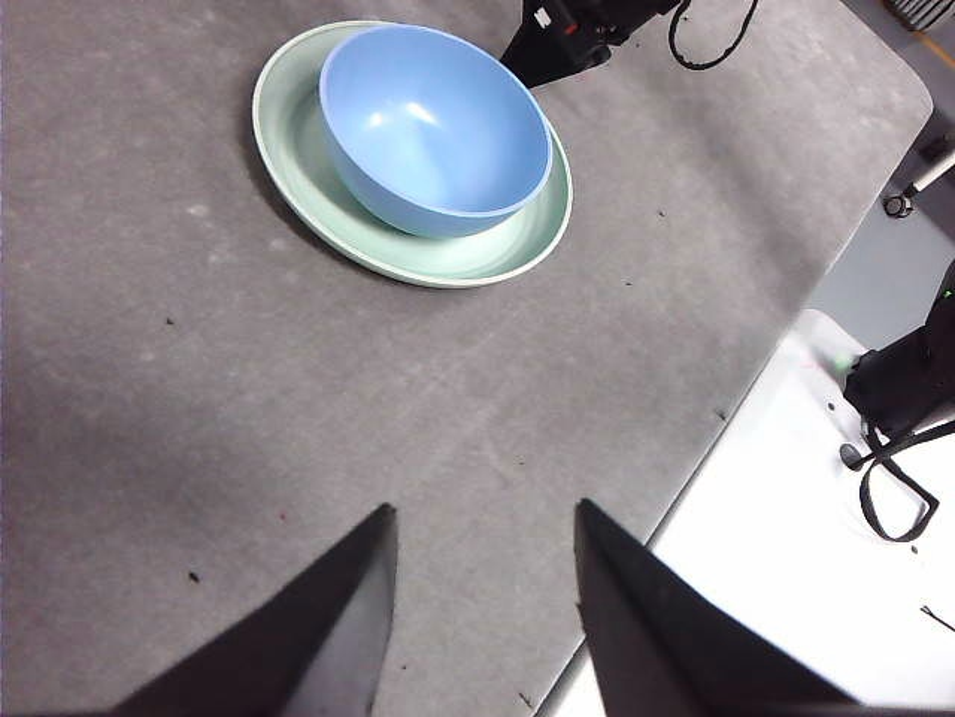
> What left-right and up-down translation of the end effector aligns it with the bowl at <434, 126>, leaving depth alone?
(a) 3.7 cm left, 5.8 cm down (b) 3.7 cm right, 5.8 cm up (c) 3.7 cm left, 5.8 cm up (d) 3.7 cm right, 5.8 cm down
c
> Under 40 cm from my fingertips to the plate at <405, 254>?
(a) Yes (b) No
a
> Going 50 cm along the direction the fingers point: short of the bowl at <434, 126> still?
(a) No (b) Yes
a
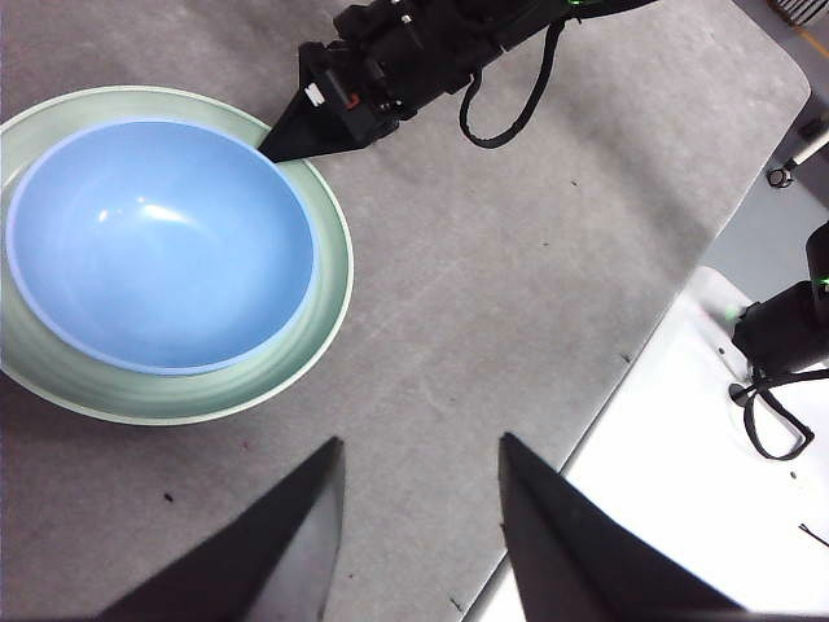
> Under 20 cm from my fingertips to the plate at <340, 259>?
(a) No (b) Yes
a
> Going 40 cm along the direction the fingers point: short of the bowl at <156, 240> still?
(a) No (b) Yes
a
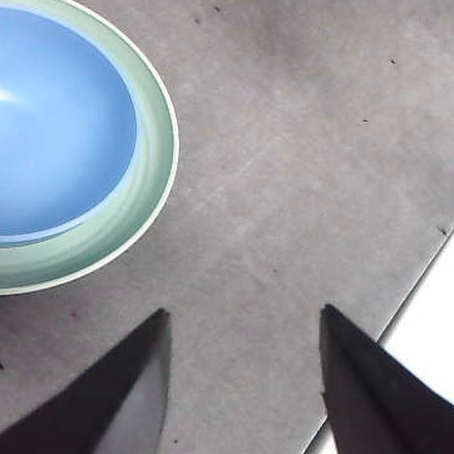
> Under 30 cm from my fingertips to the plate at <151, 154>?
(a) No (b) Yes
b
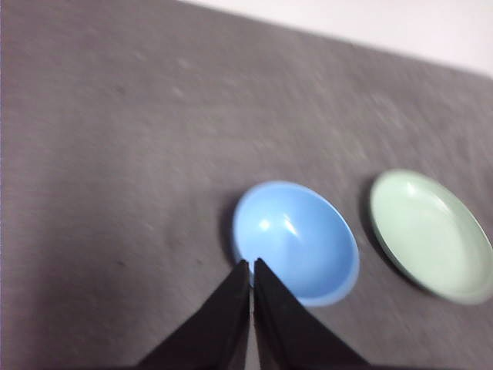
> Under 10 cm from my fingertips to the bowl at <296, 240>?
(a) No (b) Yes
a
